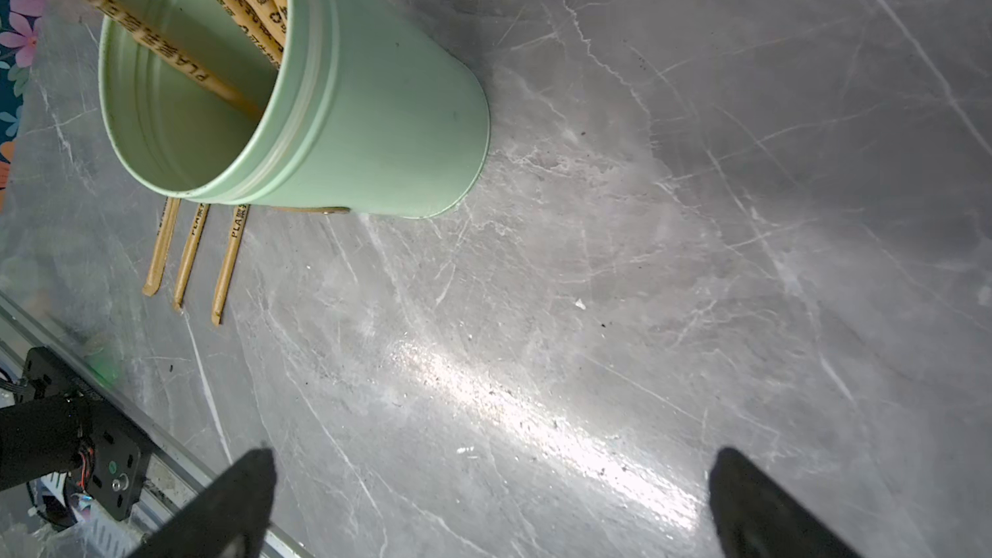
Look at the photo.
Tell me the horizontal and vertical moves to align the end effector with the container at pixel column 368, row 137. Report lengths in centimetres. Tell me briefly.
Correction is 4 cm left and 4 cm up.
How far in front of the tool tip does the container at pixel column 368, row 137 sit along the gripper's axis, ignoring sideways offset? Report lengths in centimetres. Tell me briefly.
Something like 11 cm.
